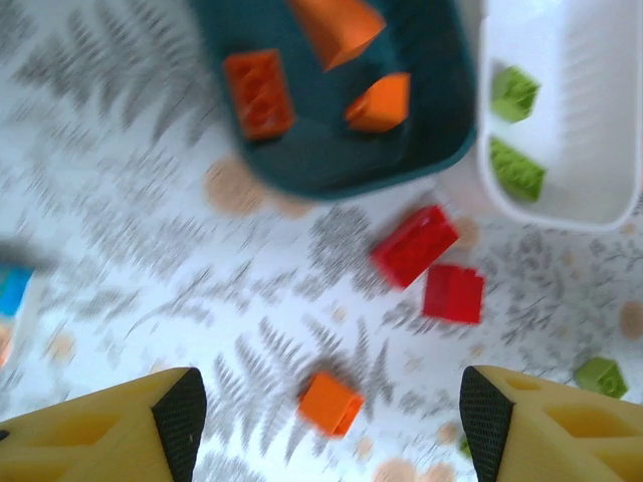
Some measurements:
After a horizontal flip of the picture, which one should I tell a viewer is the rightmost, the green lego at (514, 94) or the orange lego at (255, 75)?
The orange lego

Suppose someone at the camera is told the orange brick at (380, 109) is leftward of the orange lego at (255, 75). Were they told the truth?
No

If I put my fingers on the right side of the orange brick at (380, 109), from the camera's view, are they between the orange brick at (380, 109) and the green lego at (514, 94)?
Yes

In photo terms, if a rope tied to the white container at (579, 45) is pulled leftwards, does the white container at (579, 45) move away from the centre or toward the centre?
Toward the centre

